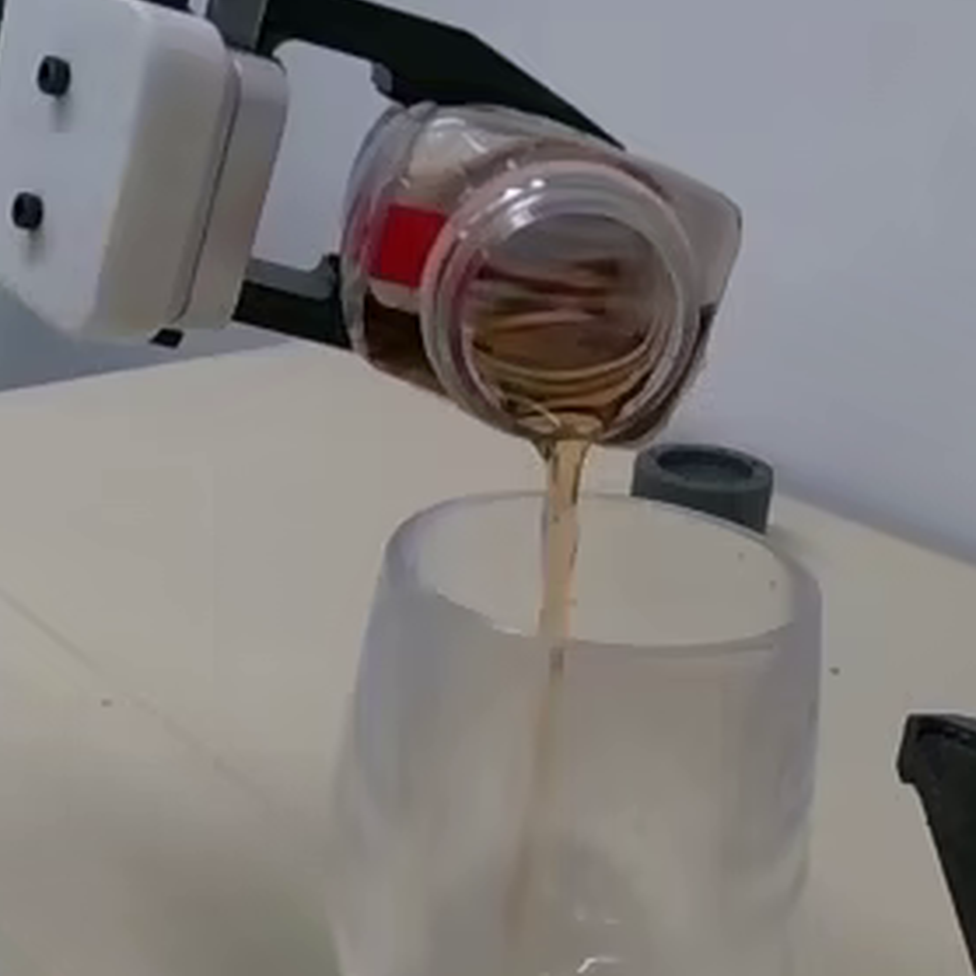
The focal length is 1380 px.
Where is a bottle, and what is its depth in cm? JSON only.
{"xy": [529, 271], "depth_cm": 19.1}
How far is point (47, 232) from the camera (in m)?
0.20
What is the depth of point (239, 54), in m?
0.19
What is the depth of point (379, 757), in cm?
19.3
